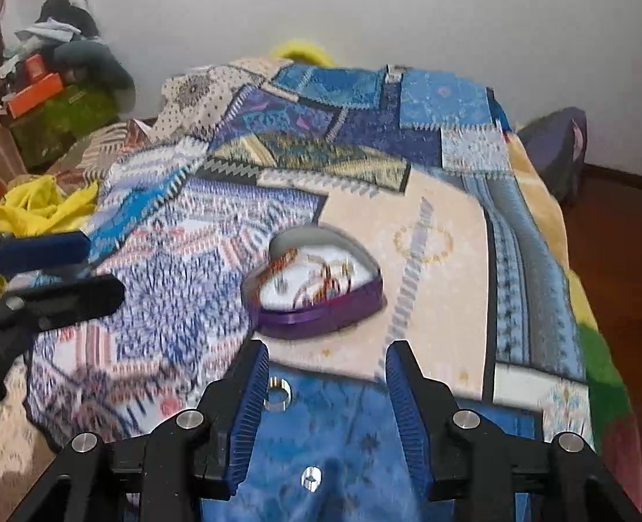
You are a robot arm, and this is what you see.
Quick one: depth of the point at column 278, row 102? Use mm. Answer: About 661 millimeters
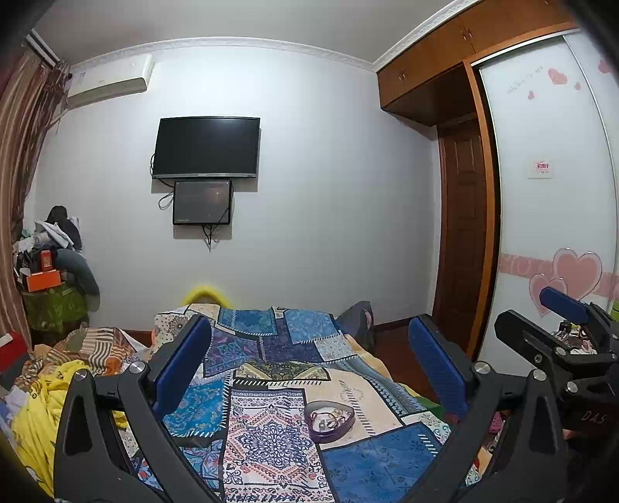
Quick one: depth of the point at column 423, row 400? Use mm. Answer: About 435 millimeters
